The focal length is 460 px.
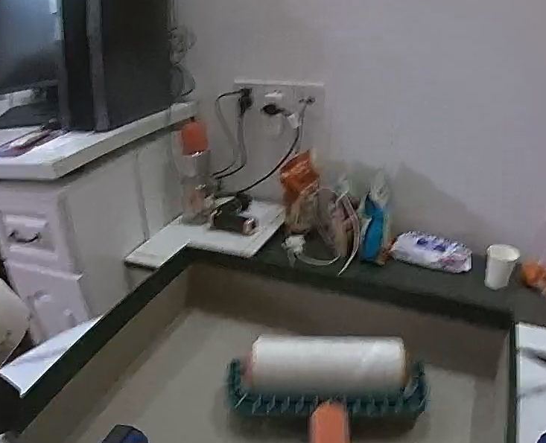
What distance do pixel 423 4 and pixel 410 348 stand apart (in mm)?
880

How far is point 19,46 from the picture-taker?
1246 millimetres

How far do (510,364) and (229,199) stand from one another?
40.75 inches

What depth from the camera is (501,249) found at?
37.61 inches

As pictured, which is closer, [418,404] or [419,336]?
[418,404]

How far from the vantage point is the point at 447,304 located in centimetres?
31.6

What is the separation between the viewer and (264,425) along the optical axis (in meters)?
0.277

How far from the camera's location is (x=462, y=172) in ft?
3.388

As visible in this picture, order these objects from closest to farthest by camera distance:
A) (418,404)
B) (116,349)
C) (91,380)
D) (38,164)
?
(418,404) → (91,380) → (116,349) → (38,164)

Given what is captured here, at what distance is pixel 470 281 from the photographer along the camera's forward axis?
0.984 meters

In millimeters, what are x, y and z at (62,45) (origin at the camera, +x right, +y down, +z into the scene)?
(-501, -427, 948)

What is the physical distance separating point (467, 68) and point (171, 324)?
2.900 ft

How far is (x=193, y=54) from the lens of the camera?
1.222m

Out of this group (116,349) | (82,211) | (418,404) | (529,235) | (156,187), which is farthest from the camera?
(156,187)

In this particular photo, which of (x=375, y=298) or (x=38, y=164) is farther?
(x=38, y=164)

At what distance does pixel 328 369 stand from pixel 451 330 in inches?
4.19

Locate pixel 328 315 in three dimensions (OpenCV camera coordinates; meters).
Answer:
(0.043, 0.074, 0.355)

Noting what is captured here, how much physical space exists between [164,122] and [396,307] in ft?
3.123

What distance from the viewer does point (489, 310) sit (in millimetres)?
303

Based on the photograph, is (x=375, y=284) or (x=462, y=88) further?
(x=462, y=88)

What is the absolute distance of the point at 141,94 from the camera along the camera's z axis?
1089 millimetres

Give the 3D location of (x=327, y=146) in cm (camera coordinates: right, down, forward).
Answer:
(13.5, -19.4, 116.4)

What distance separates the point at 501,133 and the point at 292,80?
52.6 cm
